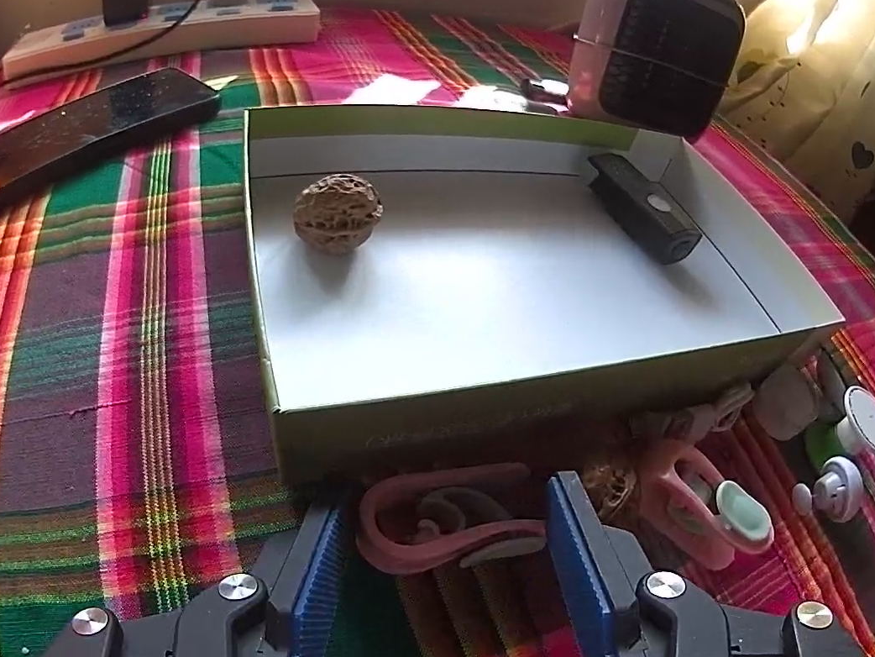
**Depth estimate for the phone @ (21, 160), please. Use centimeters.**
17.3 centimeters

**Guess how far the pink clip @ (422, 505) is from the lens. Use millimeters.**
122 millimeters

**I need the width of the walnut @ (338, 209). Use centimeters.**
3.0 centimeters

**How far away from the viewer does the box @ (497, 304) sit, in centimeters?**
18.7 centimeters

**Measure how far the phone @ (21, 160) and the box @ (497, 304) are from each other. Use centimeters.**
23.7 centimeters

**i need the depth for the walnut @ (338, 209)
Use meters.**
0.168 meters

